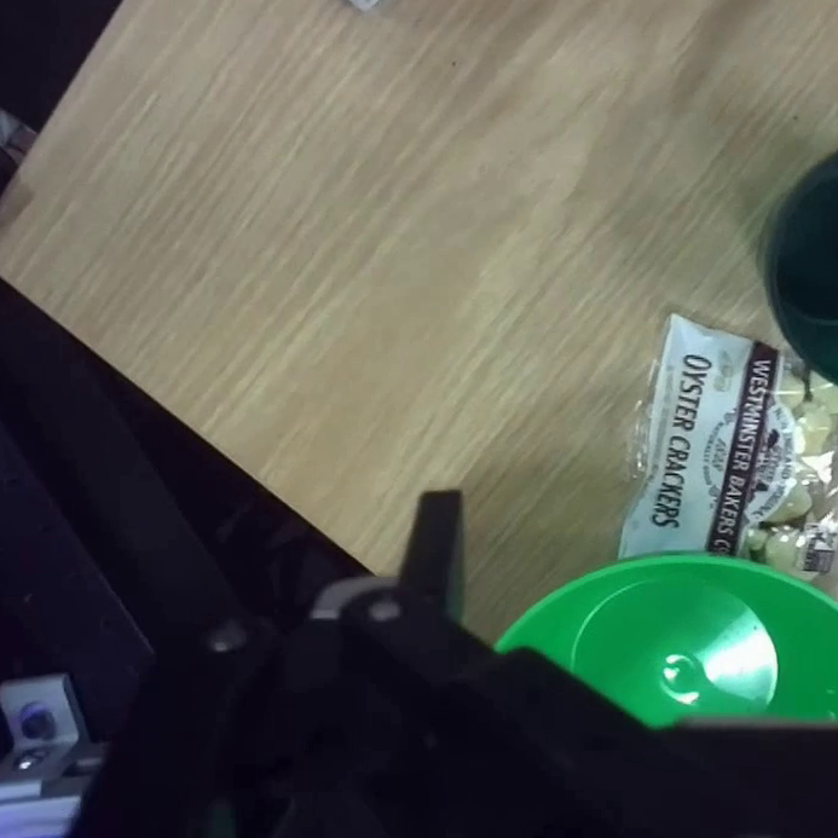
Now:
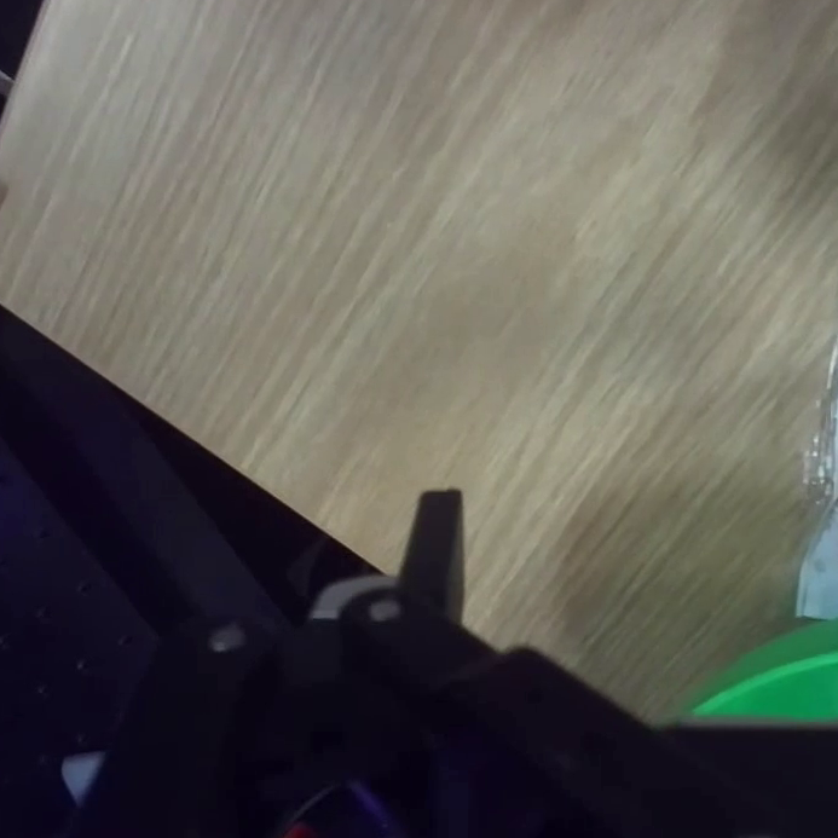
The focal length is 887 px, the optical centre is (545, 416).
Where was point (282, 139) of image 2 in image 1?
[265, 183]
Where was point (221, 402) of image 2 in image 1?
[191, 377]
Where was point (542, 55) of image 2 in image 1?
[464, 147]
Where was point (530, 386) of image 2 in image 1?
[436, 381]
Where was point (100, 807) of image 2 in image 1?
on the gripper
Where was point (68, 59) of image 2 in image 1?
[100, 105]
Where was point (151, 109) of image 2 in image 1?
[163, 150]
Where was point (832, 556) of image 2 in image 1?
[644, 517]
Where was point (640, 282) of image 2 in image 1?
[521, 312]
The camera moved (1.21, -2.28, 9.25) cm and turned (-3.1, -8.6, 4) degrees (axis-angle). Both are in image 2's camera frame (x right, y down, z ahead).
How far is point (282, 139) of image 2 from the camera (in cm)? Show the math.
Match in image 1: (265, 183)
Lens distortion: small
Without the rotation = (265, 183) rotated by (3.1, 8.6, -4) degrees = (386, 156)
Parallax in x = 386 − 282 = 104 px
Pixels from centre = 386 − 545 = -159 px
Depth = (focal length × move right − pixels from centre × move ahead) ÷ parallax = (887 × 1.21 − (-159) × 9.25) ÷ 104 = (1073.27 − (-1470.75)) ÷ 104 = 2544.02 ÷ 104 = 24.5 cm
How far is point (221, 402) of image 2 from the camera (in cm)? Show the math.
Match in image 1: (191, 377)
Lens distortion: small
Without the rotation = (191, 377) rotated by (3.1, 8.6, -4) degrees = (333, 351)
Parallax in x = 333 − 221 = 112 px
Pixels from centre = 333 − 545 = -212 px
Depth = (focal length × move right − pixels from centre × move ahead) ÷ parallax = (887 × 1.21 − (-212) × 9.25) ÷ 112 = (1073.27 − (-1961)) ÷ 112 = 3034.27 ÷ 112 = 27.1 cm
